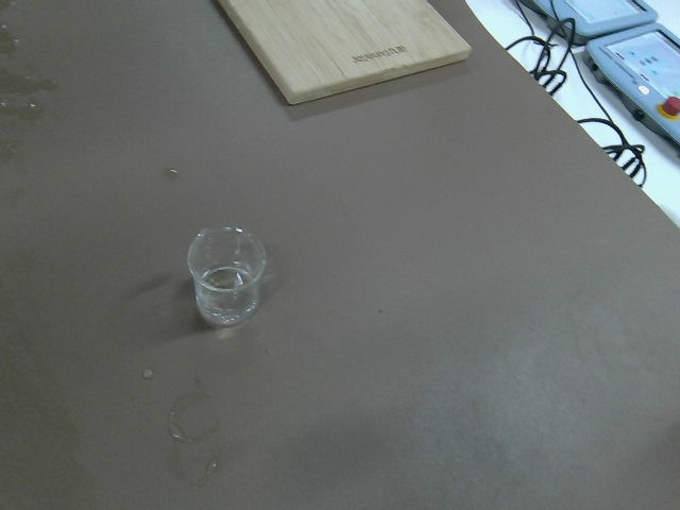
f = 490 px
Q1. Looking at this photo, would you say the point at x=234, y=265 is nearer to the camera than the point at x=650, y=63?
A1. Yes.

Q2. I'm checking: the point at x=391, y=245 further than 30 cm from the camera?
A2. Yes.

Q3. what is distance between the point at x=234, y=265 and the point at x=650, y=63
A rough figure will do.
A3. About 80 cm apart.

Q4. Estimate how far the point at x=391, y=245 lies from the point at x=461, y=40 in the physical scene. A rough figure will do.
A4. I get 30 cm.

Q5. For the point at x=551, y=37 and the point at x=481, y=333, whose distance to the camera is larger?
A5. The more distant is the point at x=551, y=37.

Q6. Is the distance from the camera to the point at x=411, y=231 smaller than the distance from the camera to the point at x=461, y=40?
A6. Yes.

